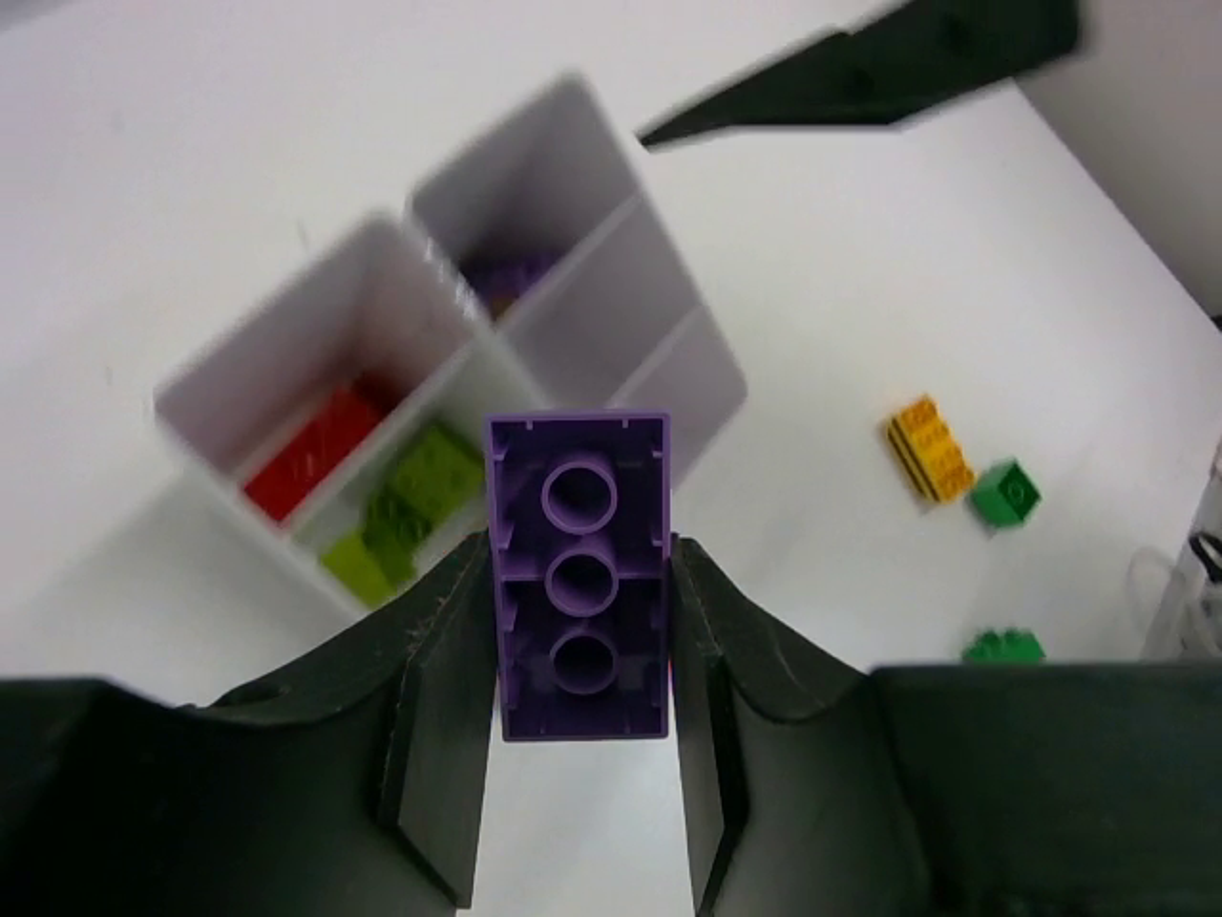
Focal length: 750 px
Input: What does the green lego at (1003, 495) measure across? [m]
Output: About 0.038 metres.
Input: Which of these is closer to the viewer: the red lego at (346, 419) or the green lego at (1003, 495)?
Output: The red lego.
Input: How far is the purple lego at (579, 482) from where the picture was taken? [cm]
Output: About 13.3 centimetres.
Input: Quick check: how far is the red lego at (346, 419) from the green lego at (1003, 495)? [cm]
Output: About 39.5 centimetres.
